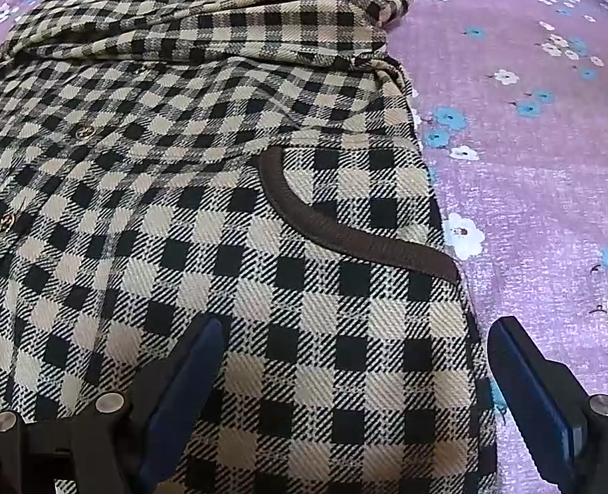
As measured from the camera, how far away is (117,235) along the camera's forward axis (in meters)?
0.182

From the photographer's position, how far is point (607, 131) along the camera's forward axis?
0.249 metres

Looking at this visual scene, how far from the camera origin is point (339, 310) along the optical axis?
0.514ft

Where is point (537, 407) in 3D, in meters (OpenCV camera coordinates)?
(0.051, 0.037, 0.076)

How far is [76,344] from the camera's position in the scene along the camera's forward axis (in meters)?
0.159

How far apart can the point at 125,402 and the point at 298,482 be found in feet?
0.276

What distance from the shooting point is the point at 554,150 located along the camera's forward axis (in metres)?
0.235

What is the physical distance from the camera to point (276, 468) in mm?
137

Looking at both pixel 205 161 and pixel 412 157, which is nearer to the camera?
pixel 412 157

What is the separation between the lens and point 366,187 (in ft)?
0.584

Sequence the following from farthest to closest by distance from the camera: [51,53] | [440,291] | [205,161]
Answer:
[51,53], [205,161], [440,291]

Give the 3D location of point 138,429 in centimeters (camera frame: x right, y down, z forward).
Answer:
(-3.6, 3.9, 7.6)

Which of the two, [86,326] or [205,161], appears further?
[205,161]

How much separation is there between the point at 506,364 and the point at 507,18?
17.29 inches

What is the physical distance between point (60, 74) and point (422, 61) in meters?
0.329

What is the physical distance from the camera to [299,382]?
148mm

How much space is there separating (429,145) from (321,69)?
0.113 metres

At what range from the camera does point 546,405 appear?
2.83 inches

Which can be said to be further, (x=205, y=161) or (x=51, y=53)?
(x=51, y=53)

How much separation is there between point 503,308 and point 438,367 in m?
0.044

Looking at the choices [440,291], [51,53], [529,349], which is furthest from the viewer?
[51,53]

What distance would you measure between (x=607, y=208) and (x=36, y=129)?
379 mm

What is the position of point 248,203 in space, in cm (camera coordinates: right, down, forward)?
(-2.5, -1.9, 17.8)
